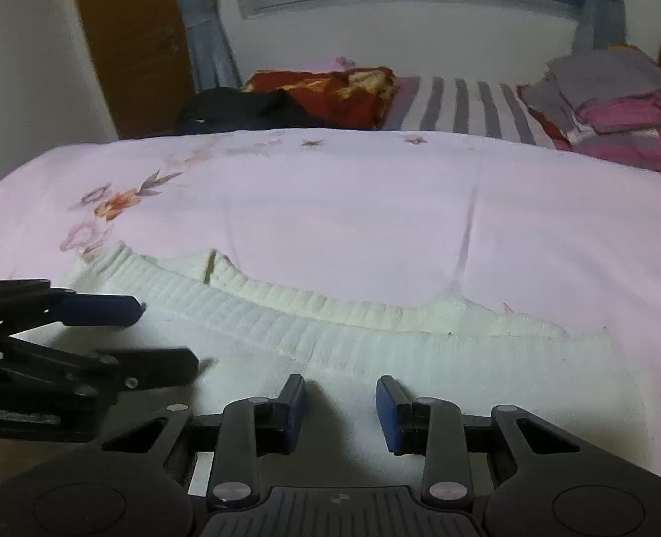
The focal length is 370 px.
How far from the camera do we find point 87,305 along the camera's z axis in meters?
0.190

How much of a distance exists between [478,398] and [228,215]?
22.4 centimetres

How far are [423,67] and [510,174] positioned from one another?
1.511 metres

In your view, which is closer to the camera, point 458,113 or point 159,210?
point 159,210

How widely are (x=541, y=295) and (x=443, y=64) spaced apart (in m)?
1.630

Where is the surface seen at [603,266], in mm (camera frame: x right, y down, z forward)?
(183, -5, 198)

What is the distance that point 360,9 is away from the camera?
1394 millimetres

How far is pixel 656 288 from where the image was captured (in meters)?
0.179

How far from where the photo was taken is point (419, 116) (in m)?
1.126

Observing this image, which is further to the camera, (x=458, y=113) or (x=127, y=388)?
(x=458, y=113)

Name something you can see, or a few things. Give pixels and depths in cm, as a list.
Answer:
- black garment (245, 110): 97.8 cm
- brown wooden door (133, 45): 167.9 cm

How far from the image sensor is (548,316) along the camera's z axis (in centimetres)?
17.8

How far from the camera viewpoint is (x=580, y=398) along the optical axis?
0.438ft

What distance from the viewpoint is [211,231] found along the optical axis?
27.2 cm

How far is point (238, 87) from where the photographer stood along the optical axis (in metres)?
1.765

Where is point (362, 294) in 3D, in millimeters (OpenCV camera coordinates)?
(18, 14, 207)

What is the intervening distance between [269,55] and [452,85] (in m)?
0.917

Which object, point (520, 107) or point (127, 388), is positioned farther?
point (520, 107)
